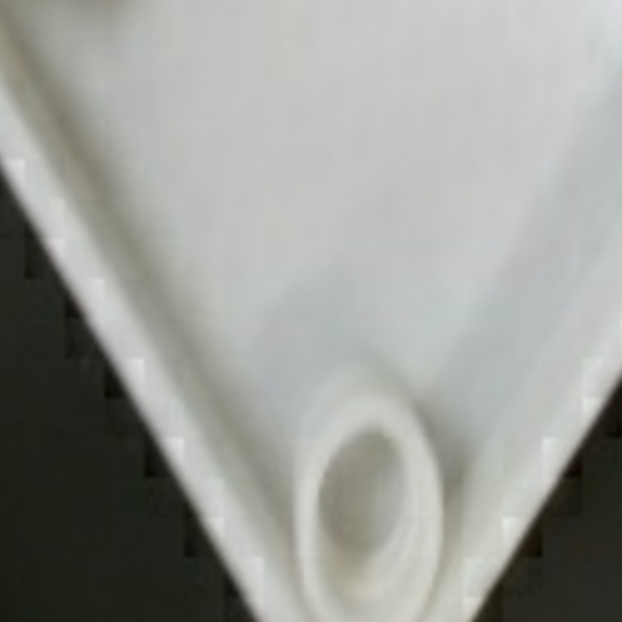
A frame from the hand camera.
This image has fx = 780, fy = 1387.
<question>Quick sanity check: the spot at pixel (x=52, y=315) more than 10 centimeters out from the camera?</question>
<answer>Yes.</answer>
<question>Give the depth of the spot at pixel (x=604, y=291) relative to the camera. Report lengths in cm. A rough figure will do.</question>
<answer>19 centimeters.</answer>
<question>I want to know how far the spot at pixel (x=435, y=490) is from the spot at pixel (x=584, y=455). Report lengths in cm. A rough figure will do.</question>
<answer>5 centimeters.</answer>
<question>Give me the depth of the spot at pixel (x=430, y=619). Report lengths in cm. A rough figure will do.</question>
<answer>18 centimeters.</answer>
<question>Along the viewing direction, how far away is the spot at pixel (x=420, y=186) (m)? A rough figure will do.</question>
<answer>0.19 meters.</answer>
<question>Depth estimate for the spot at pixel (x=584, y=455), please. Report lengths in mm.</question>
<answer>203 millimeters.</answer>
